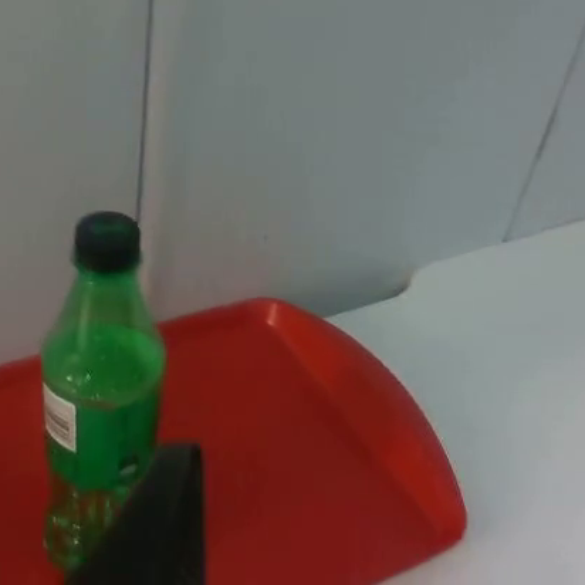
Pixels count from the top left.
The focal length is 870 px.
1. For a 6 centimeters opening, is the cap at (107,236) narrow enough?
yes
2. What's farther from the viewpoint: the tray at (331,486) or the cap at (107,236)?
The tray is farther.
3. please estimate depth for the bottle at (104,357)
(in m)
The camera is 0.405 meters from the bottle at (104,357).
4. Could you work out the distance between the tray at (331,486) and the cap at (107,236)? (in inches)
Around 11.5 inches.
